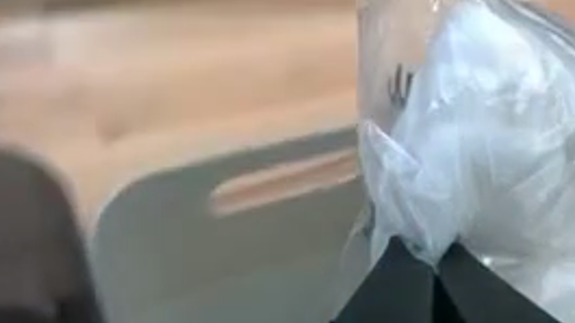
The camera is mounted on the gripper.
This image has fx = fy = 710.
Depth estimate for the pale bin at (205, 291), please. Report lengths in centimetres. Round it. 26 cm
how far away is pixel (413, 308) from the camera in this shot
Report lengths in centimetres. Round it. 8 cm
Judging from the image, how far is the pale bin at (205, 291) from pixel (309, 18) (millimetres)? 167 mm
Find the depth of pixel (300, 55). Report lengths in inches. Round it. 14 in
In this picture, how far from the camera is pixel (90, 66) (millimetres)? 322 mm
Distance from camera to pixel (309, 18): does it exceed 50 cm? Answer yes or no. No
